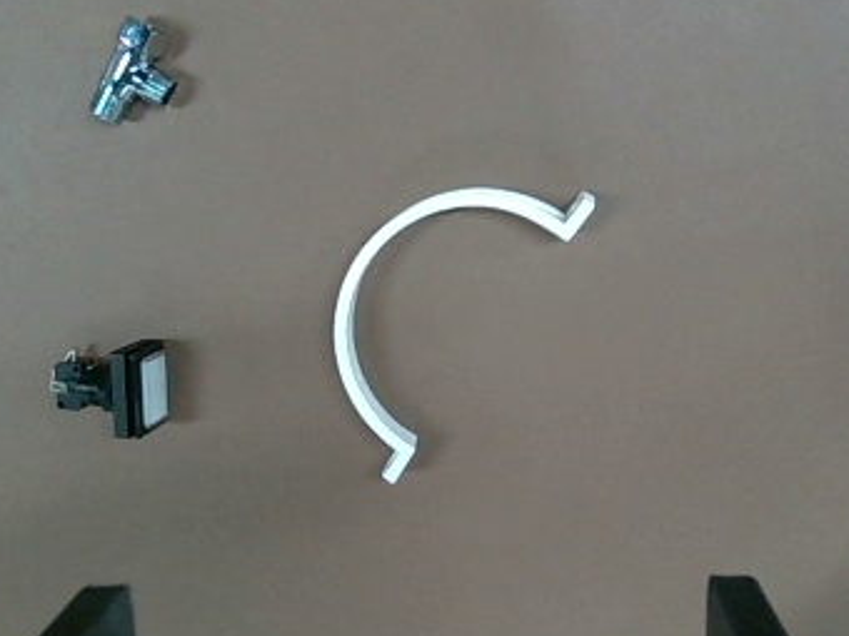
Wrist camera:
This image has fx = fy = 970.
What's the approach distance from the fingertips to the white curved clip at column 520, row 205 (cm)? About 38 centimetres.
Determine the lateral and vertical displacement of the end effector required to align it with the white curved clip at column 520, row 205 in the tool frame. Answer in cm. It's 3 centimetres right and 5 centimetres up.
